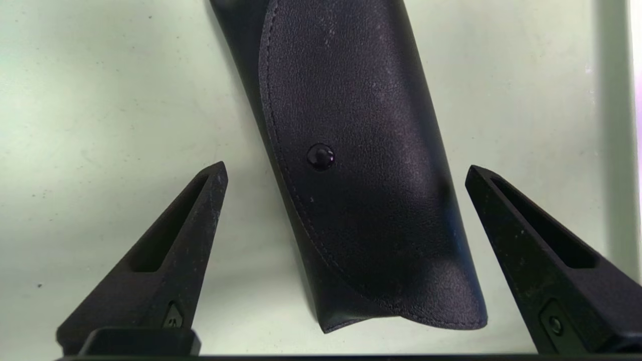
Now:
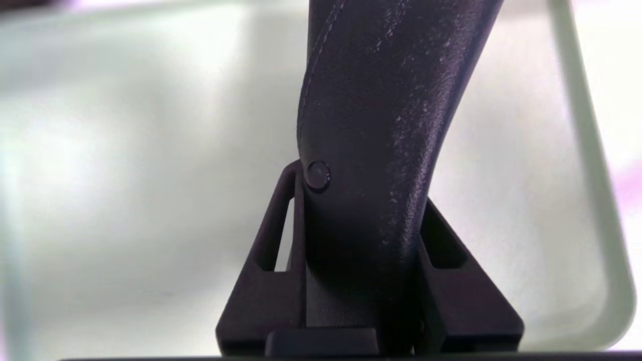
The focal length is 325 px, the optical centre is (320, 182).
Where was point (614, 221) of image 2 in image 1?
[623, 199]
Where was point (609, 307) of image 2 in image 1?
hidden
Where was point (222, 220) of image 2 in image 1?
[110, 181]
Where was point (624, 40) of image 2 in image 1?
out of view
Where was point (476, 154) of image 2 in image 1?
[470, 105]
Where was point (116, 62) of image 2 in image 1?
out of view
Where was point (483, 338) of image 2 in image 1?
on the gripper
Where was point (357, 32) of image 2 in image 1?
moved
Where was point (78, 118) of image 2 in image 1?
out of view
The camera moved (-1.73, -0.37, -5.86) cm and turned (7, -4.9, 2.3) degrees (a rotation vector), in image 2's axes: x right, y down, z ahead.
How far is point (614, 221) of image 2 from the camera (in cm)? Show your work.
Same point in image 1: (623, 199)
Lens distortion: small
With the camera's turn undone = (623, 199) rotated by (-7, 4.9, -2.3) degrees = (685, 229)
Shift in x = 685 - 614 = 71 px
Pixels from centre = 685 - 320 = 365 px
Depth = (focal length × move right - pixels from centre × move ahead) / shift = (325 × (-1.73) - 365 × (-5.86)) / 71 = (-562.25 - (-2138.9)) / 71 = 1576.65 / 71 = 22.2 cm
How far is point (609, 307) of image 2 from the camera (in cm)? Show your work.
Same point in image 1: hidden, so can't triangulate
Depth ≈ 21.8 cm
